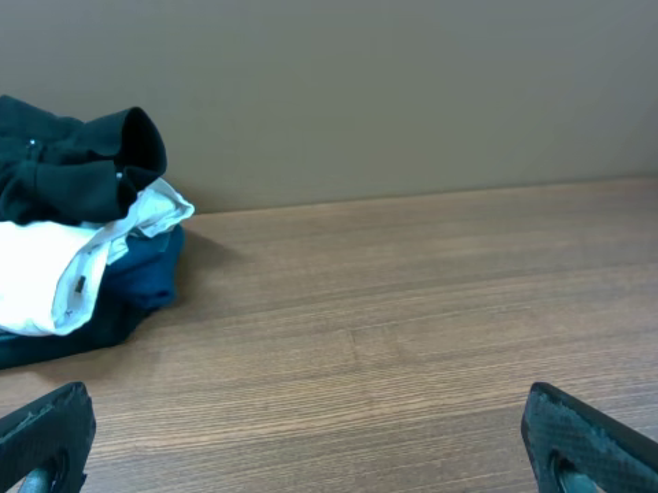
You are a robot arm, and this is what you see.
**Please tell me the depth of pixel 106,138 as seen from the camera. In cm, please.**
41 cm

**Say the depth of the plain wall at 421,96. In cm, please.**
59 cm

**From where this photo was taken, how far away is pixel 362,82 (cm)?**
57 cm

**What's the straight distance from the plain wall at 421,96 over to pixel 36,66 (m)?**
0.46 m

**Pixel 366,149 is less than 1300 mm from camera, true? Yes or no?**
yes

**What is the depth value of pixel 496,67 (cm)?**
59 cm

